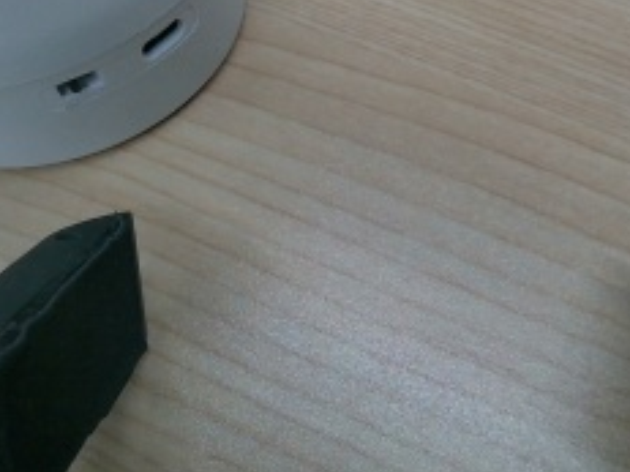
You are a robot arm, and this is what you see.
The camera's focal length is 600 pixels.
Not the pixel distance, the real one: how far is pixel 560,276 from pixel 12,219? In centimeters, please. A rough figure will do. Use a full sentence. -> As the crow flies, pixel 560,276 to pixel 12,219 is 10 cm.
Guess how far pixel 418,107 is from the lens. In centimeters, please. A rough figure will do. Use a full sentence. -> Measured from the camera, pixel 418,107 is 12 cm away.
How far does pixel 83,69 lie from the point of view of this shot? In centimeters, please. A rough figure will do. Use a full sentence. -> Pixel 83,69 appears at a camera distance of 10 cm.
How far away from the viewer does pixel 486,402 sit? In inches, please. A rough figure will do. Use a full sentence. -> The range from the camera to pixel 486,402 is 4 in.
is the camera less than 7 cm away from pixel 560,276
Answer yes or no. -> No.
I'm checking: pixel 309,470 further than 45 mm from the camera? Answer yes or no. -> Yes.
